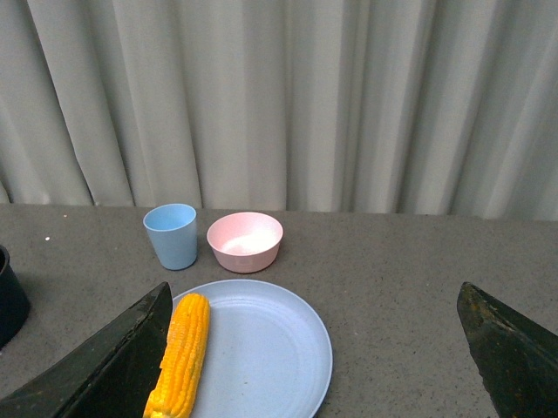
the cup at (177, 247) breadth (cm) = 6.7
true width of the bowl at (242, 239) (cm) = 11.2
the cup at (177, 247) measured length (cm) = 10.2
